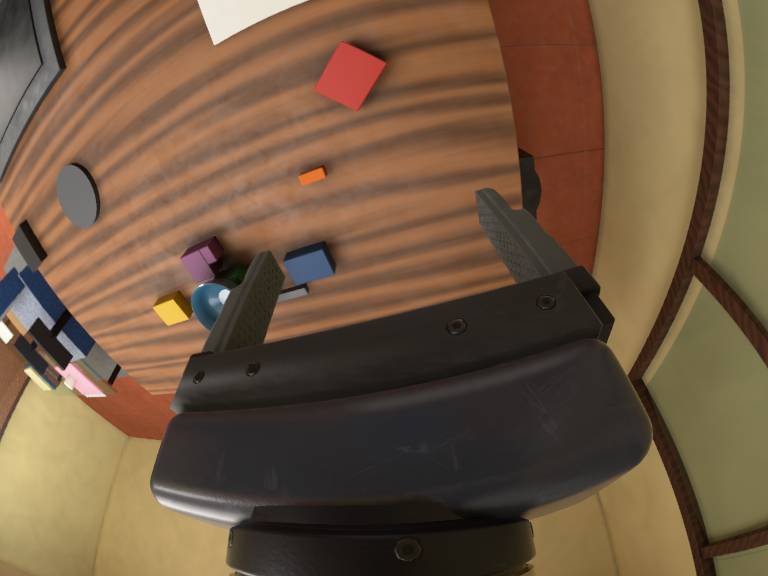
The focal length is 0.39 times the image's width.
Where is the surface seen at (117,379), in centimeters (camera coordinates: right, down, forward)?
(-267.5, 91.8, 208.7)

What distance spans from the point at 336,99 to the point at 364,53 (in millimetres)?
65

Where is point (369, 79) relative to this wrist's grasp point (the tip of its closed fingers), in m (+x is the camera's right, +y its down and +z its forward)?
(-0.011, -0.211, 0.134)

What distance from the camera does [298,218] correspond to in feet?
1.414

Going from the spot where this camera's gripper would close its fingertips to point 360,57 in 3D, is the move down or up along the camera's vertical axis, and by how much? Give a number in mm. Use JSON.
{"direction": "up", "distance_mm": 232}

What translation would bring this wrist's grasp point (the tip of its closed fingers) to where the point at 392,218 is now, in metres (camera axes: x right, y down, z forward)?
(0.019, -0.076, 0.286)

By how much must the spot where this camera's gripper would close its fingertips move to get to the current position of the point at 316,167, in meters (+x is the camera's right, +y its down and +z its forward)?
(-0.085, -0.136, 0.225)

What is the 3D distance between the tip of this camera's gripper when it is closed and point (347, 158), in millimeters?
272

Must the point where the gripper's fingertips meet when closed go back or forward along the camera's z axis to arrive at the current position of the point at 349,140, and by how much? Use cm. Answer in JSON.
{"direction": "forward", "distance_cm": 20.9}

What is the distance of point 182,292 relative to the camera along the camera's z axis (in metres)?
0.508

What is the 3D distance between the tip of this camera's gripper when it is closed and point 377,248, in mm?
319

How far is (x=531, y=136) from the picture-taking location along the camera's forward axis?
1019 millimetres

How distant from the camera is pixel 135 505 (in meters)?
2.244

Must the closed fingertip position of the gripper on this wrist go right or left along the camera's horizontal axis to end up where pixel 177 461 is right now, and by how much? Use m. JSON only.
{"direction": "left", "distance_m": 0.042}

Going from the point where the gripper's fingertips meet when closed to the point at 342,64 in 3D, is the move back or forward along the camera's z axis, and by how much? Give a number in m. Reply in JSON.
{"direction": "forward", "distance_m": 0.121}

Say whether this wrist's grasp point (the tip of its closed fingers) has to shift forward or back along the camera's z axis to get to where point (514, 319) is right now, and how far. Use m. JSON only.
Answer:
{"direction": "back", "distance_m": 0.095}

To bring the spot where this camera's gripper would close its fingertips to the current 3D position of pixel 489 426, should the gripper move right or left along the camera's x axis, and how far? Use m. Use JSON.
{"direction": "right", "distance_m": 0.023}

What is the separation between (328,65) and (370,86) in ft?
0.182

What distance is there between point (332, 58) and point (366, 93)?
5.9cm

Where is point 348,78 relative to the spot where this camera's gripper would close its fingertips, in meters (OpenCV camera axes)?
(-0.035, -0.212, 0.132)
